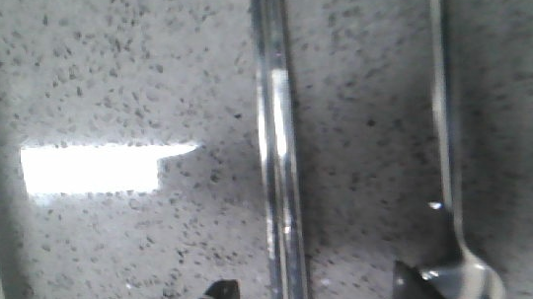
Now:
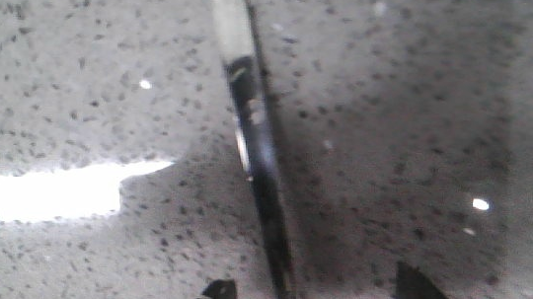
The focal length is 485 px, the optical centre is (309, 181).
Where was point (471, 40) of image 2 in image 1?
out of view
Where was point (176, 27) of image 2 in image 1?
out of view
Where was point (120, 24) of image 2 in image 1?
out of view
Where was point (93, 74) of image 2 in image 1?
out of view
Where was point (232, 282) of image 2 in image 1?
on the gripper
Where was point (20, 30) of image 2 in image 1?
out of view
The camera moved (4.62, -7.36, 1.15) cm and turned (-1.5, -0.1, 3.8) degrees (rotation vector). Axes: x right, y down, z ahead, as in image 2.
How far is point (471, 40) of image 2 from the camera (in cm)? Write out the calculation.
Same point in image 1: out of view, so can't triangulate
Depth by eye ≈ 12.8 cm
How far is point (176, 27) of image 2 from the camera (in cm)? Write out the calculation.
Same point in image 1: out of view, so can't triangulate
Depth by eye ≈ 12.3 cm
